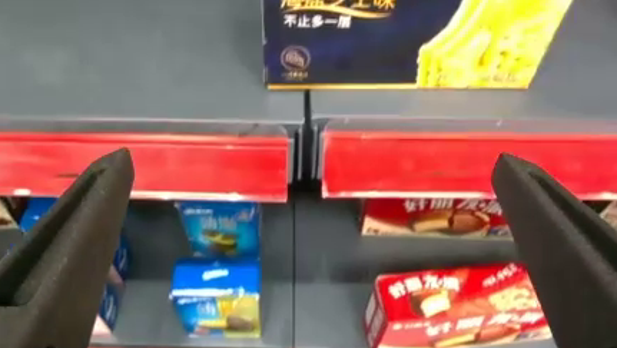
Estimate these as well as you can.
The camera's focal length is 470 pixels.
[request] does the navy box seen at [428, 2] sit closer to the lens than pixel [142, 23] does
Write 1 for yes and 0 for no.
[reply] 1
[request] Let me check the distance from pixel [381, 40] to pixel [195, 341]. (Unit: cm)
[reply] 48.3 cm
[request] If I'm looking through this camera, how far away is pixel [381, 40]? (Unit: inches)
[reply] 10.0 in
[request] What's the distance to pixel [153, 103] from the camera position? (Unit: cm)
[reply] 27.1 cm
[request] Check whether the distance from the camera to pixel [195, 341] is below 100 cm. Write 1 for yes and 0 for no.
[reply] 1
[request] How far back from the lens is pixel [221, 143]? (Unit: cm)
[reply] 26.0 cm
